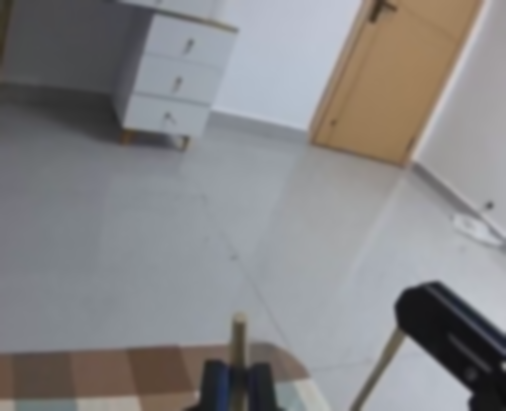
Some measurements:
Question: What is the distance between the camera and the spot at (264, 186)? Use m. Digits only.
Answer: 1.82

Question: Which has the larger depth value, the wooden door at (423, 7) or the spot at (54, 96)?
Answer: wooden door at (423, 7)

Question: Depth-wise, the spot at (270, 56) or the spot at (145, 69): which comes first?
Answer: spot at (145, 69)

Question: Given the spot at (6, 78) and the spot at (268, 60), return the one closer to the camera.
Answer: spot at (6, 78)

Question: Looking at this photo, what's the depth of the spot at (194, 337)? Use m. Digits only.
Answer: 0.96

